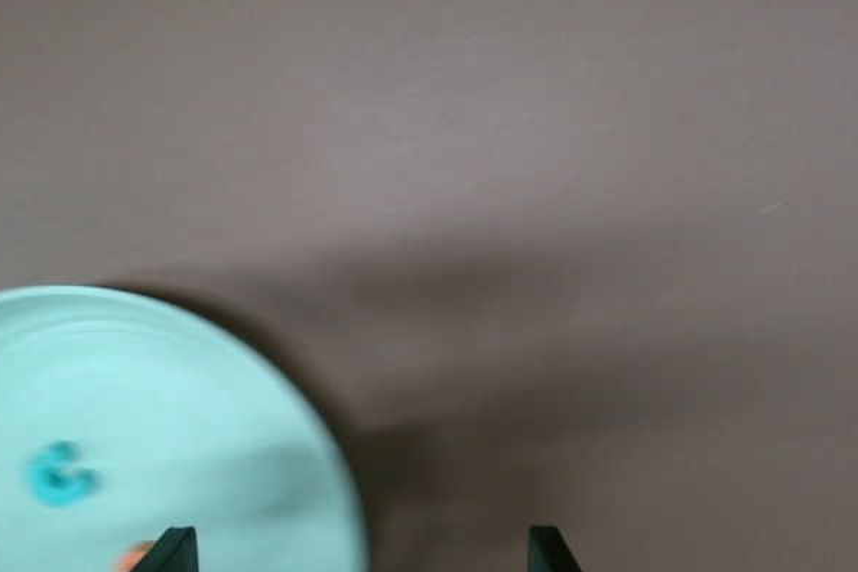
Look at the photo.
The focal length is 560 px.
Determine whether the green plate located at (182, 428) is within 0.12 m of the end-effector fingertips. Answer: yep
